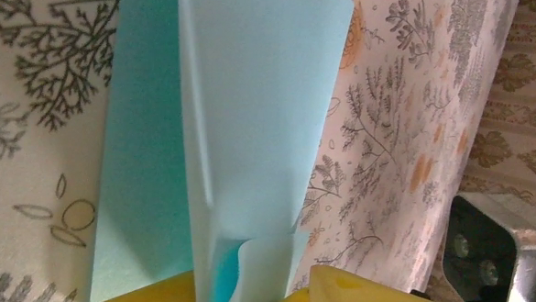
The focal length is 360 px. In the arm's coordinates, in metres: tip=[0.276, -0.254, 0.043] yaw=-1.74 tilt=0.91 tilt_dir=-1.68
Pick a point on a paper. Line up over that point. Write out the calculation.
Paper: at (264, 24)
Where the gripper would land: (199, 251)
Error right in the image ≈ 0.035 m
Error up in the image ≈ 0.062 m
Image right, in the arm's axes = (cos(yaw), sin(yaw)) = (cos(-1.74), sin(-1.74)) = (-0.168, -0.986)
Image up, in the arm's axes = (-sin(yaw), cos(yaw)) = (0.986, -0.168)
Move = error right × image right + error up × image up = 0.035 × (-0.168, -0.986) + 0.062 × (0.986, -0.168) = (0.055, -0.045) m
New position = tip + move = (0.276, -0.254) + (0.055, -0.045) = (0.331, -0.299) m
Length of the move = √(0.055² + (-0.045)²) = 0.071 m
Lined up before moving (within 0.02 m)? 0.071 ≥ 0.02, so no
